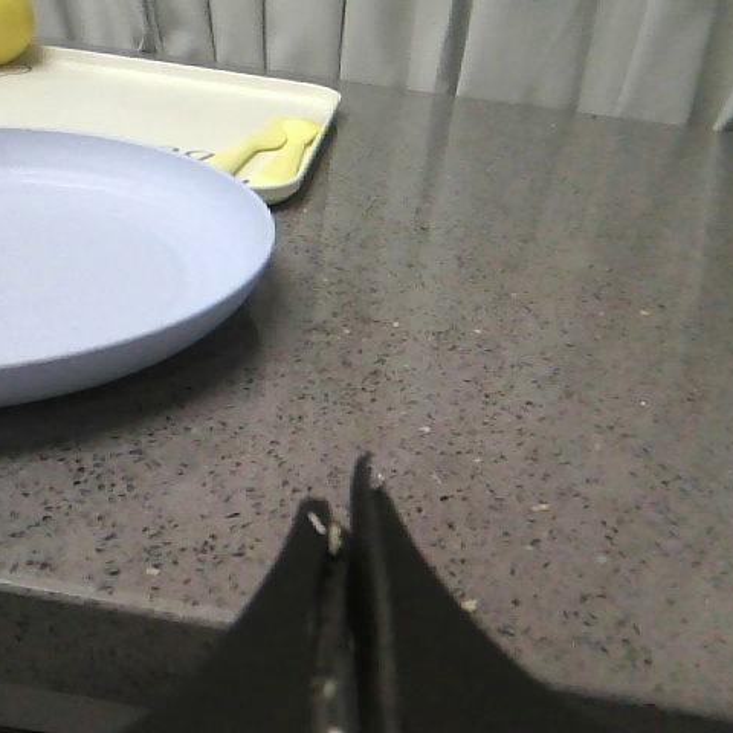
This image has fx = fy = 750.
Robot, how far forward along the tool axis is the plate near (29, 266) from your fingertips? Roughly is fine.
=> 21 centimeters.
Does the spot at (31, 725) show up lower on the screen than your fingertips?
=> Yes.
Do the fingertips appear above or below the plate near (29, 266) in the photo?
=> Below.
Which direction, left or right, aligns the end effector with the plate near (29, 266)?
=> Left.
